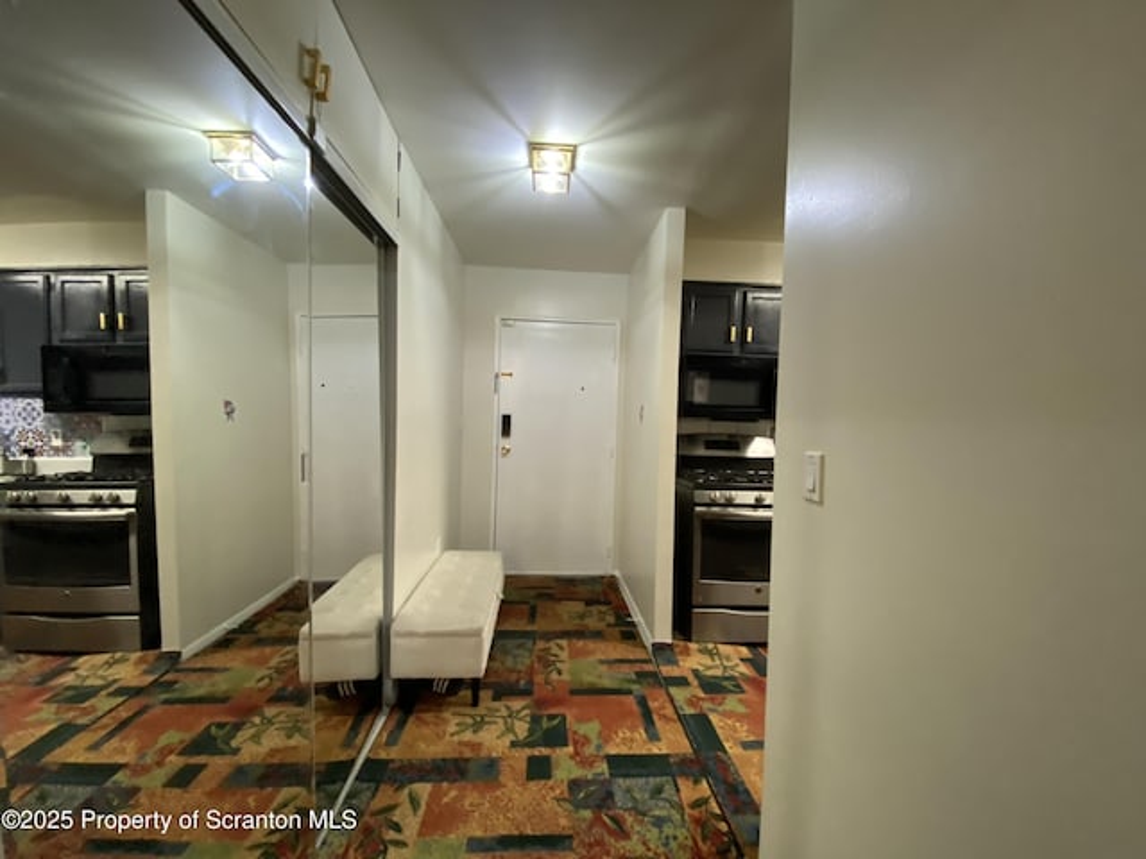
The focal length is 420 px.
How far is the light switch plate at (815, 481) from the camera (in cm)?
100.3
